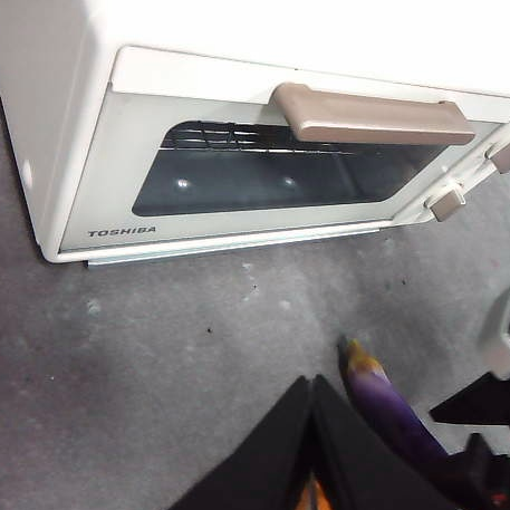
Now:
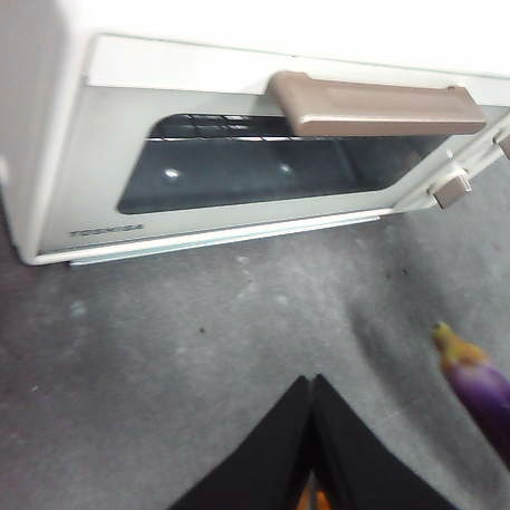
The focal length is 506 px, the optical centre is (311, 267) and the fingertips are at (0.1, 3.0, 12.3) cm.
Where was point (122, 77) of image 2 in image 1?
[143, 85]
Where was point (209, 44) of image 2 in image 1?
[221, 56]
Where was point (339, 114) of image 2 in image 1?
[338, 122]
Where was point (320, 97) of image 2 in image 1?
[320, 106]
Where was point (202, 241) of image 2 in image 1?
[210, 246]
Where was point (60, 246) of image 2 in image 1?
[80, 245]
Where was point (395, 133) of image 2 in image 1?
[390, 141]
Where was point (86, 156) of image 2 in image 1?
[108, 159]
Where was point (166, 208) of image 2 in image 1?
[178, 212]
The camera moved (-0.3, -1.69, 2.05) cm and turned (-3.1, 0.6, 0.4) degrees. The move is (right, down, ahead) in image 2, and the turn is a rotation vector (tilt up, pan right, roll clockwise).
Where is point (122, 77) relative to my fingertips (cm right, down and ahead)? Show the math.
In image 1: (143, 85)
Lens distortion: small
With the camera's turn undone = (143, 85) rotated by (3.1, -0.6, -0.4) degrees = (132, 54)
Disparity in y = 54 - 77 = -23 px
Pixels from centre = 54 - 267 = -213 px
Depth = (focal length * move down - pixels from centre * move ahead) / disparity = (506 * (-1.69) - (-213) * 2.05) / (-23) = (-855.14 - (-436.65)) / (-23) = -418.49 / (-23) = 18.2 cm
Right of the camera = (x - centre x) * depth / focal length = (122 - 311) * 18.2 / 506 = -6.8 cm
Down from the camera = (y - centre y) * depth / focal length = (77 - 267) * 18.2 / 506 = -6.8 cm
From the fingertips = (right, down, depth) - fingertips = (-6.8, -6.8, 18.2) - (0.1, 3.0, 12.3) = (-6.9, -9.8, 5.9) cm
Is that point where the fingertips would close? no
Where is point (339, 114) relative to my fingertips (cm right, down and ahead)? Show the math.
In image 1: (338, 122)
Lens distortion: small
With the camera's turn undone = (338, 122) rotated by (3.1, -0.6, -0.4) degrees = (332, 92)
Disparity in y = 92 - 114 = -22 px
Pixels from centre = 92 - 267 = -175 px
Depth = (focal length * move down - pixels from centre * move ahead) / disparity = (506 * (-1.69) - (-175) * 2.05) / (-22) = (-855.14 - (-358.75)) / (-22) = -496.39 / (-22) = 22.6 cm
Right of the camera = (x - centre x) * depth / focal length = (339 - 311) * 22.6 / 506 = 1.3 cm
Down from the camera = (y - centre y) * depth / focal length = (114 - 267) * 22.6 / 506 = -6.8 cm
From the fingertips = (right, down, depth) - fingertips = (1.3, -6.8, 22.6) - (0.1, 3.0, 12.3) = (1.2, -9.8, 10.3) cm
Is that point where the fingertips would close? no
